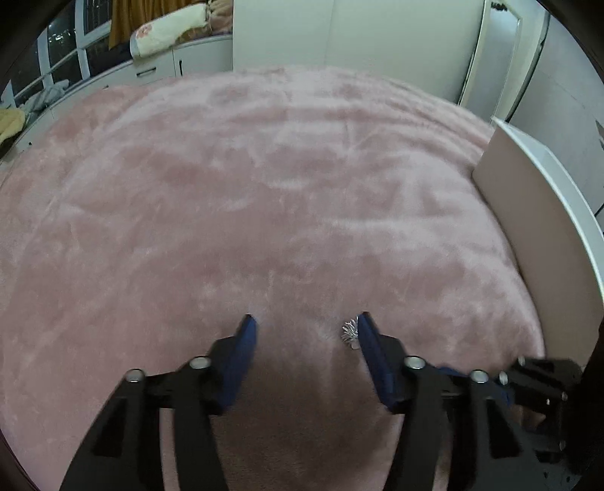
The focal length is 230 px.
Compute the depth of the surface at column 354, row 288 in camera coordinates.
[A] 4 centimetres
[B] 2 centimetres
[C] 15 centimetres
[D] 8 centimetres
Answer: [C] 15 centimetres
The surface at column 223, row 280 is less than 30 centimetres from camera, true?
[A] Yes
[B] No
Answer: [A] Yes
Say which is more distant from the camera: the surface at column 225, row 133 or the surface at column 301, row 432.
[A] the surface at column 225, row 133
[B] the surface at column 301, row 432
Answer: [A] the surface at column 225, row 133
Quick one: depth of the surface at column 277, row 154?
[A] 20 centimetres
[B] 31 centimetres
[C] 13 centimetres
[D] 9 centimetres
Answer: [A] 20 centimetres
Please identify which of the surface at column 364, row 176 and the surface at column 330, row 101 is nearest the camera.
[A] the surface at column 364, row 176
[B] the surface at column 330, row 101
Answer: [A] the surface at column 364, row 176
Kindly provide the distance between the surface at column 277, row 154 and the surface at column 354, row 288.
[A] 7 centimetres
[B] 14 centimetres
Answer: [B] 14 centimetres
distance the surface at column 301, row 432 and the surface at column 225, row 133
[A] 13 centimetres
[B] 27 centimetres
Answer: [B] 27 centimetres
